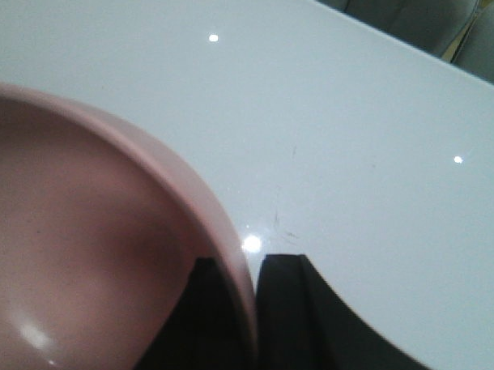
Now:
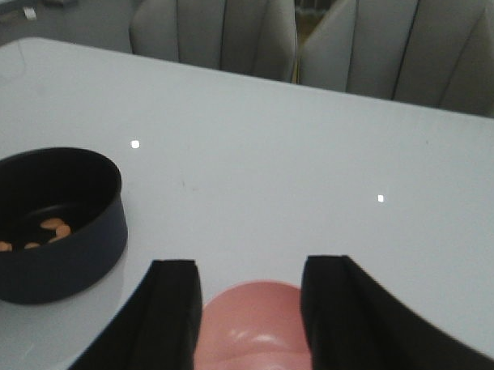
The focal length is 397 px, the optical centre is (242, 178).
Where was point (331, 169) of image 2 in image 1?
out of view
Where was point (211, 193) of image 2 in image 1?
[312, 252]
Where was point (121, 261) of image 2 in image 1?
hidden
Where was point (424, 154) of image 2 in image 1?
out of view
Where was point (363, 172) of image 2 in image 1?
out of view
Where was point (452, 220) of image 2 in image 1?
out of view
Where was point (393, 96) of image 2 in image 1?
out of view
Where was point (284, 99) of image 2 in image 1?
[445, 93]
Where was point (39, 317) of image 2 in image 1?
out of view
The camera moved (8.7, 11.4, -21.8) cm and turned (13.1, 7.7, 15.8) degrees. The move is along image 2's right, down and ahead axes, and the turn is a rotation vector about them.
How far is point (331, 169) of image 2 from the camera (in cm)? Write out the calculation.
In image 1: out of view, so can't triangulate
Estimated depth ≈ 61.4 cm
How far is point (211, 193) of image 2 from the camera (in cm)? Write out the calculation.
In image 1: (312, 252)
Lens distortion: small
With the camera's turn undone = (312, 252) rotated by (-13.1, -7.7, -15.8) degrees = (292, 332)
Parallax in y = 332 - 193 = 139 px
Pixels from centre = 332 - 178 = 154 px
Depth = (focal length × move down - pixels from centre × move ahead) / parallax = (397 × 11.4 - 154 × (-21.8)) / 139 = (4525.8 - (-3357.2)) / 139 = 7883 / 139 = 56.7 cm
